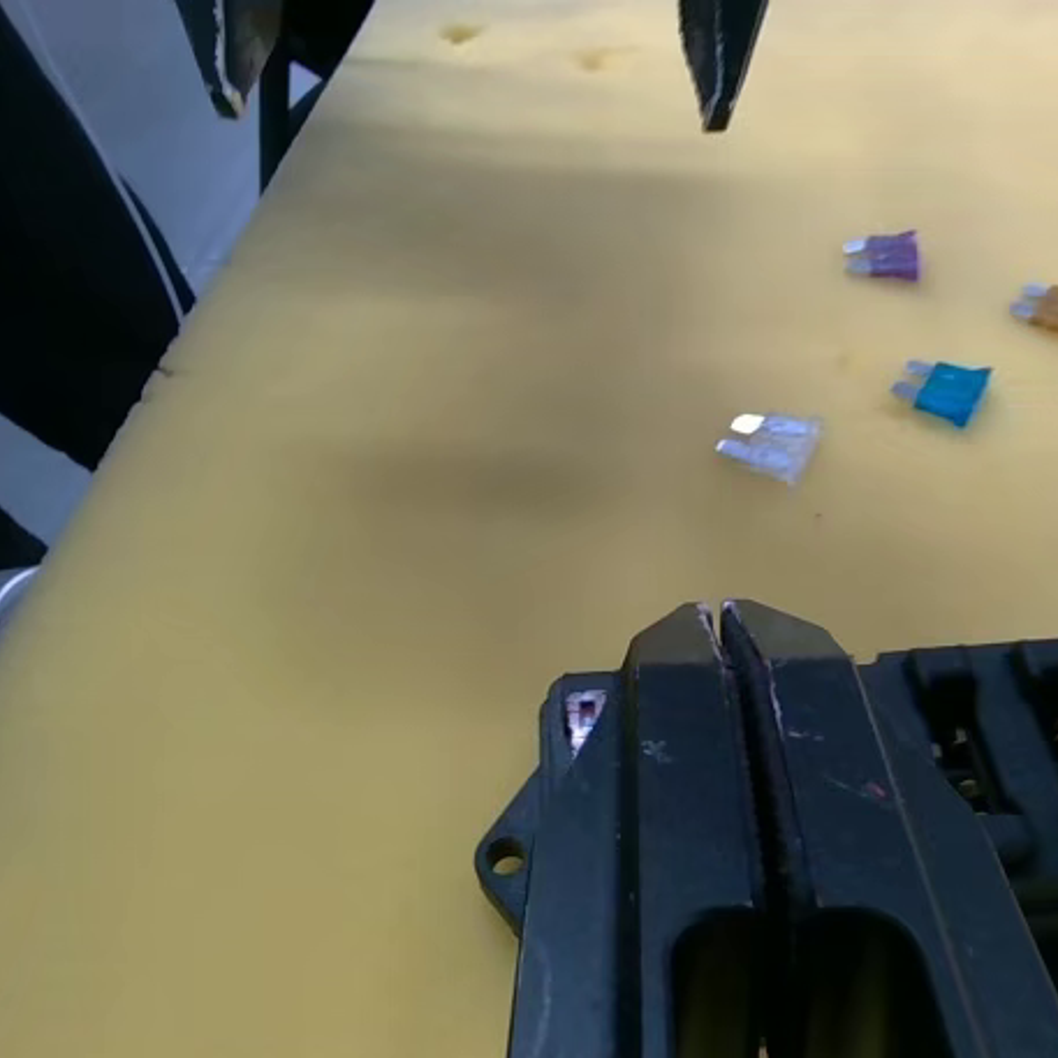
Question: If the teal fuse at pixel [950, 390] were pushed to the left in the image, would it end up nearer the photo's centre?
A. yes
B. no
Answer: A

Question: After a quarter turn counterclockwise, is the brown fuse at pixel [1054, 304] below or above the grey-white fuse at pixel [772, 447]?
A. above
B. below
Answer: A

Question: Is pulling the teal fuse at pixel [950, 390] to the left in the photo a way to move it away from the grey-white fuse at pixel [772, 447]?
A. yes
B. no
Answer: B

